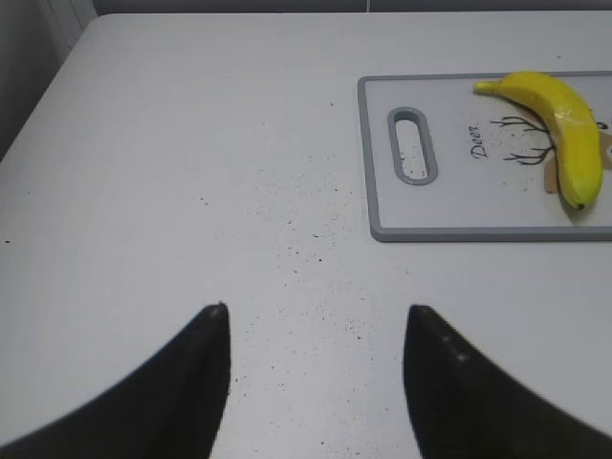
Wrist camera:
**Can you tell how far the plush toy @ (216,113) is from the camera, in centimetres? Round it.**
The camera can't see the plush toy from here.

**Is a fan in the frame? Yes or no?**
no

**Estimate the distance between the camera and point (166,157). [centimetres] Round it.**
Point (166,157) sits about 47 cm away.

**Is there a cutting board in view? Yes or no?**
yes

**Depth reading at point (246,276), in centimetres? Round it.**
Maybe 38 cm.

